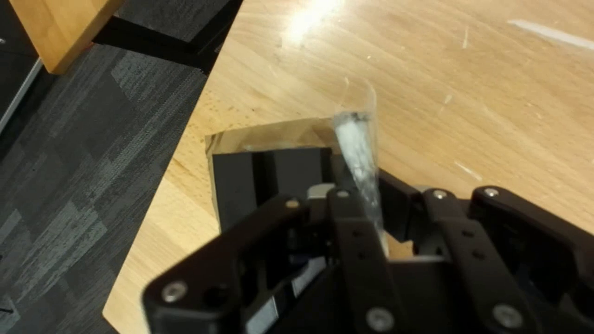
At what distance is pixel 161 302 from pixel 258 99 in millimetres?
196

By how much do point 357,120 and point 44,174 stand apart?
2188 mm

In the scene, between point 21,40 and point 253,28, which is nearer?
point 253,28

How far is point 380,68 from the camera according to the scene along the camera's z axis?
218mm

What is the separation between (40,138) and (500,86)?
2.217 m

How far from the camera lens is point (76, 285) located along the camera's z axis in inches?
70.33

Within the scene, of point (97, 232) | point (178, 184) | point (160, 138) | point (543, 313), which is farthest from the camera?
point (97, 232)

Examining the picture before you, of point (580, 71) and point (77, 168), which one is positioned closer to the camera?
point (580, 71)

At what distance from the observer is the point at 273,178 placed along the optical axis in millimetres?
183

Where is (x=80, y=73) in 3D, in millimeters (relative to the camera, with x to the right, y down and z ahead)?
(-1061, -464, 1659)

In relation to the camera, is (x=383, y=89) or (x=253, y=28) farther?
(x=253, y=28)

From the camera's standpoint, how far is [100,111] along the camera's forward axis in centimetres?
161.7

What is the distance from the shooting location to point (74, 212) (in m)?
1.751

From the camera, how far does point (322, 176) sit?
0.173 meters

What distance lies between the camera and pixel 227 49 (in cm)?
26.0

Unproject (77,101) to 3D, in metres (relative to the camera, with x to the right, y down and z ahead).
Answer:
(-1.087, -0.332, 1.679)

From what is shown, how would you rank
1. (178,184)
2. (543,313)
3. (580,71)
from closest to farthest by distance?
(543,313) < (580,71) < (178,184)

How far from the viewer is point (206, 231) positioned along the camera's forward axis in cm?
28.3

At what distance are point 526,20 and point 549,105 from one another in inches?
1.90

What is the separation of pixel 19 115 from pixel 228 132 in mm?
2243

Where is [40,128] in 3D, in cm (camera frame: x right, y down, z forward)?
(-137.8, -21.6, 181.9)

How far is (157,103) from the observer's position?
1.470m

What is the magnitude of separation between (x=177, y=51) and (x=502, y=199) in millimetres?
799
